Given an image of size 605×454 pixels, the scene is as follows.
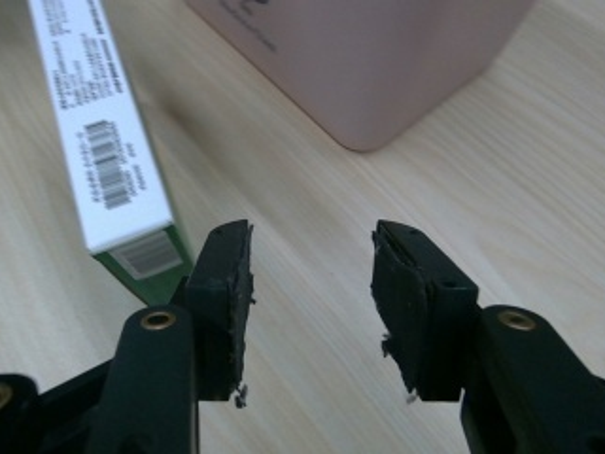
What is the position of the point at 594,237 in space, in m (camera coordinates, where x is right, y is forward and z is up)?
(0.168, 0.246, -0.006)

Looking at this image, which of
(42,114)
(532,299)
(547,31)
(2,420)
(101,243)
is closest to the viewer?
(2,420)

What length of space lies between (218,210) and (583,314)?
20.5 cm

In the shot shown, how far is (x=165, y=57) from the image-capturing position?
0.28 meters

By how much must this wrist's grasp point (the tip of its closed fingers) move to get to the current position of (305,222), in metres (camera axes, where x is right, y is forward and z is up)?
(0.000, 0.122, 0.011)

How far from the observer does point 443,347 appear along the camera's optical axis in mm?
78

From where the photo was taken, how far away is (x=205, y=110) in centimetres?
26.2

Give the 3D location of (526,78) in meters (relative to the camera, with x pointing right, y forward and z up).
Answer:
(0.156, 0.295, 0.103)

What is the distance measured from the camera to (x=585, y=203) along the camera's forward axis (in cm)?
25.6

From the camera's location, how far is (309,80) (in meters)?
0.23

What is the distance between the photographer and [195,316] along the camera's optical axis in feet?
0.24

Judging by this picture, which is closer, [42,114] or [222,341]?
[222,341]

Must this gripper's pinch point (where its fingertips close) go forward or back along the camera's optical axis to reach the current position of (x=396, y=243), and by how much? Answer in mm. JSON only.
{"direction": "back", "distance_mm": 17}

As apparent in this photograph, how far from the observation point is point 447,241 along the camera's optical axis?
0.24 metres

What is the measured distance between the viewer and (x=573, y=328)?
0.22 m

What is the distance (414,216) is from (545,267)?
7.6 centimetres

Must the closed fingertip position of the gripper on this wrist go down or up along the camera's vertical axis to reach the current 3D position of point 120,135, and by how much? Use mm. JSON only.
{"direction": "up", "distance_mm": 39}

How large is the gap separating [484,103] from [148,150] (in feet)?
0.78

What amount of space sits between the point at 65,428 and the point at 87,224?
73mm

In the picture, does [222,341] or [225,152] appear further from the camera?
[225,152]

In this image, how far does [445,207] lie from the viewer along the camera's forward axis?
9.69 inches

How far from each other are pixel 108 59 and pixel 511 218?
225 millimetres

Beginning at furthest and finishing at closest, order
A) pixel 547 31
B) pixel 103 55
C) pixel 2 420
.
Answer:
1. pixel 547 31
2. pixel 103 55
3. pixel 2 420

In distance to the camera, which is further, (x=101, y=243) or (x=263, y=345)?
(x=263, y=345)

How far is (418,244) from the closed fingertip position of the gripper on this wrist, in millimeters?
32

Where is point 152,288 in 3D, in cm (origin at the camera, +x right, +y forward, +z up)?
(-5.3, 14.0, -2.2)
